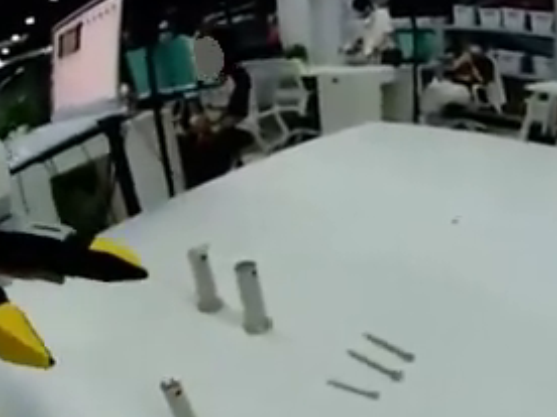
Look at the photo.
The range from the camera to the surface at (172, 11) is 187.1cm.
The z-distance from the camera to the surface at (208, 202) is 72.6cm.
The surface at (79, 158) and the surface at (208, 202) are 155.2cm apart.
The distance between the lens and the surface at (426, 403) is 26.8cm.
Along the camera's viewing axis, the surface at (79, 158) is 197.9cm out.
